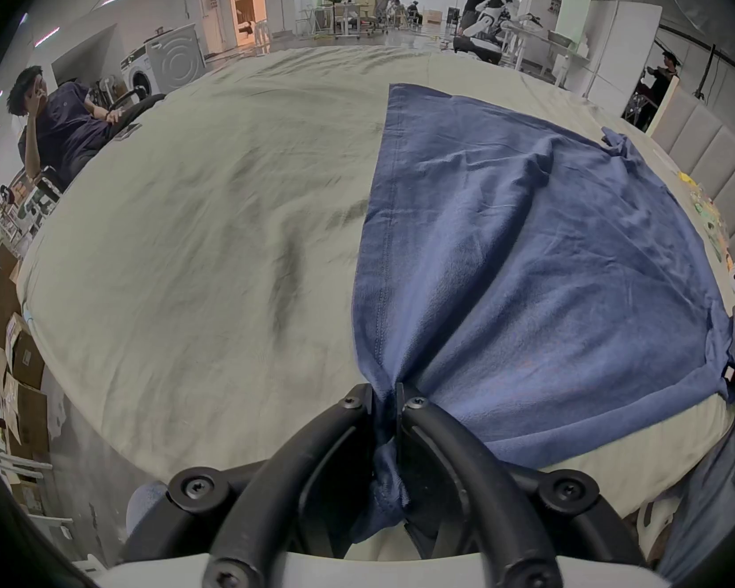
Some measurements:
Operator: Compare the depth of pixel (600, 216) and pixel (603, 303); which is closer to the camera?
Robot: pixel (603, 303)
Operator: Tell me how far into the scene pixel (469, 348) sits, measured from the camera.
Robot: 132 mm
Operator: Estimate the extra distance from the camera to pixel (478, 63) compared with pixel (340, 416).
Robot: 447 mm
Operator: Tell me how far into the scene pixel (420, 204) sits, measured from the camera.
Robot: 189 mm
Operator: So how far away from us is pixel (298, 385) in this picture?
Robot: 133 mm
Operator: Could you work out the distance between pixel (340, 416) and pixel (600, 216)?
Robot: 311 mm
